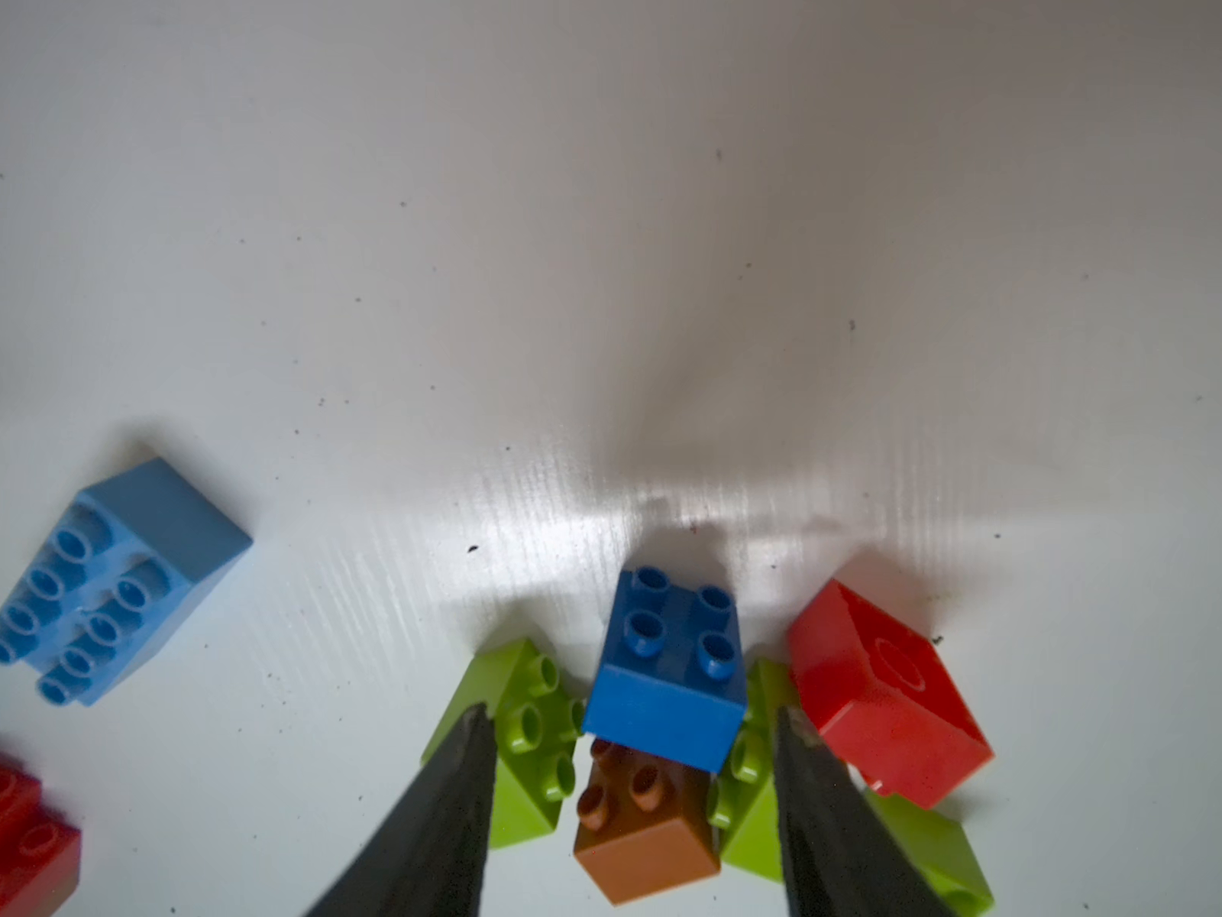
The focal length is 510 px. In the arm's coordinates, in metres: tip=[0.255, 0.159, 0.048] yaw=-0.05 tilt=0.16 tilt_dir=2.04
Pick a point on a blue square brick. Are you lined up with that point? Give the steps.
Blue square brick: at (669, 695)
Where the gripper would land: (637, 690)
Error right in the image ~ 0.006 m
Error up in the image ~ 0.000 m
Image right, in the arm's axes = (cos(yaw), sin(yaw)) = (cos(-0.05), sin(-0.05)) = (0.999, -0.050)
Image up, in the arm's axes = (-sin(yaw), cos(yaw)) = (0.050, 0.999)
Move = error right * image right + error up * image up = 0.006 * (0.999, -0.050) + 0.000 * (0.050, 0.999) = (0.006, 0.000) m
Target = tip + move = (0.255, 0.159) + (0.006, 0.000) = (0.261, 0.159) m
Length of the move = sqrt(0.006**2 + 0.000**2) = 0.006 m
Lined up (within 0.02 m)? 0.006 < 0.02, so yes
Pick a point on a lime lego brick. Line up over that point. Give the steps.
Lime lego brick: at (929, 835)
Where the gripper would land: (637, 690)
Error right in the image ~ 0.080 m
Error up in the image ~ -0.061 m
Image right, in the arm's axes = (cos(yaw), sin(yaw)) = (cos(-0.05), sin(-0.05)) = (0.999, -0.050)
Image up, in the arm's axes = (-sin(yaw), cos(yaw)) = (0.050, 0.999)
Move = error right * image right + error up * image up = 0.080 * (0.999, -0.050) + (-0.061) * (0.050, 0.999) = (0.077, -0.065) m
Target = tip + move = (0.255, 0.159) + (0.077, -0.065) = (0.332, 0.094) m
Length of the move = sqrt(0.077**2 + (-0.065)**2) = 0.101 m
Lined up to begin with (within 0.02 m)? 0.101 >= 0.02, so no
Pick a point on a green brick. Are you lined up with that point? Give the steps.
Green brick: at (740, 797)
Where the gripper would land: (637, 690)
Error right in the image ~ 0.024 m
Error up in the image ~ -0.032 m
Image right, in the arm's axes = (cos(yaw), sin(yaw)) = (cos(-0.05), sin(-0.05)) = (0.999, -0.050)
Image up, in the arm's axes = (-sin(yaw), cos(yaw)) = (0.050, 0.999)
Move = error right * image right + error up * image up = 0.024 * (0.999, -0.050) + (-0.032) * (0.050, 0.999) = (0.022, -0.033) m
Target = tip + move = (0.255, 0.159) + (0.022, -0.033) = (0.277, 0.126) m
Length of the move = sqrt(0.022**2 + (-0.033)**2) = 0.040 m
Lined up (within 0.02 m)? 0.040 >= 0.02, so no
